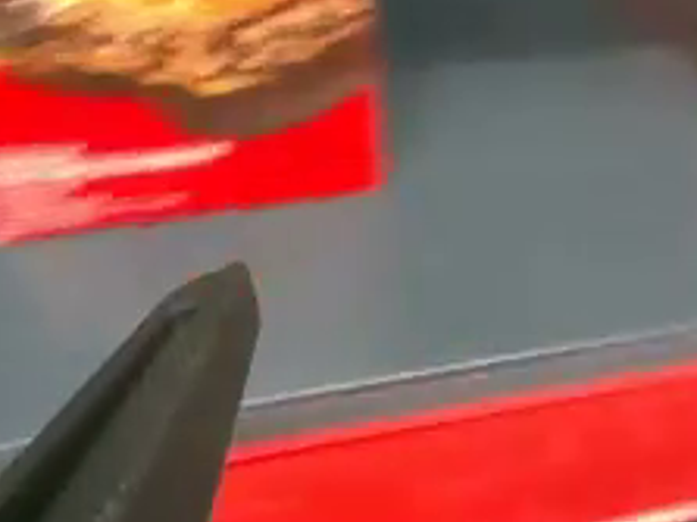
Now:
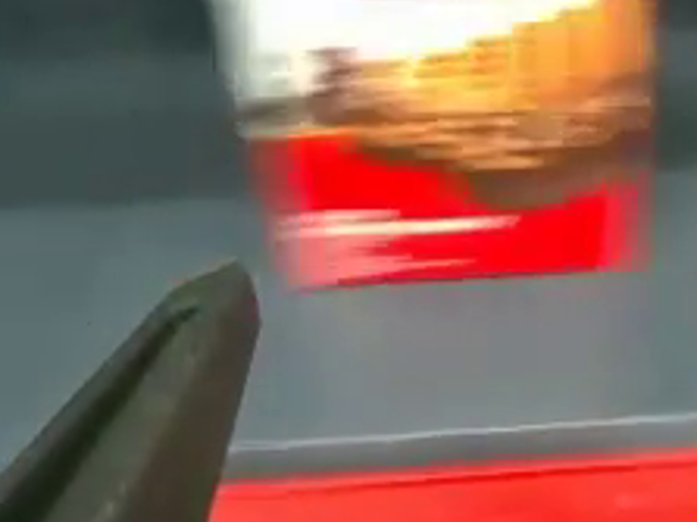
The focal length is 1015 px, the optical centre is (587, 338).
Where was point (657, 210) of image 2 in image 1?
[404, 116]
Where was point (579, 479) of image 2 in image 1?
[328, 451]
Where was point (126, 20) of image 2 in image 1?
out of view
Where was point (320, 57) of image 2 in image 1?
out of view
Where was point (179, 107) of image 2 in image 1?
out of view
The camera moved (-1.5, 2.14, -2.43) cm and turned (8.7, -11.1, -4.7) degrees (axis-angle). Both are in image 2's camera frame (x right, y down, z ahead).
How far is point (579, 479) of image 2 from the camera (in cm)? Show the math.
Match in image 1: (328, 451)
Lens distortion: small
Without the rotation = (328, 451) rotated by (-8.7, 11.1, 4.7) degrees = (511, 591)
Shift in y = 591 - 479 = 112 px
Pixels from centre = 591 - 338 = 253 px
Depth = (focal length * move down - pixels from centre * move ahead) / shift = (1015 * 2.14 - 253 * (-2.43)) / 112 = (2172.1 - (-614.79)) / 112 = 2786.89 / 112 = 24.9 cm
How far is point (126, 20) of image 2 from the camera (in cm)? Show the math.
Match in image 1: out of view, so can't triangulate
Depth: about 46.4 cm
